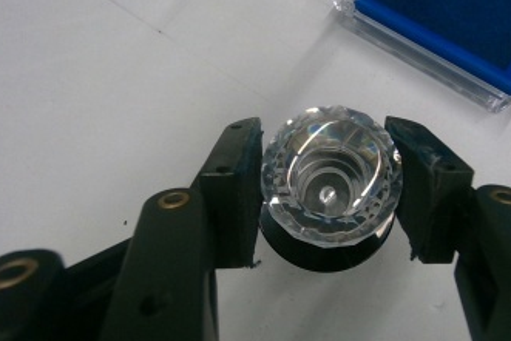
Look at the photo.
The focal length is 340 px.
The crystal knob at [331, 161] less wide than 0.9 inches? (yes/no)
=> No.
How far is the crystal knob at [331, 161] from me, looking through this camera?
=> About 98 millimeters.
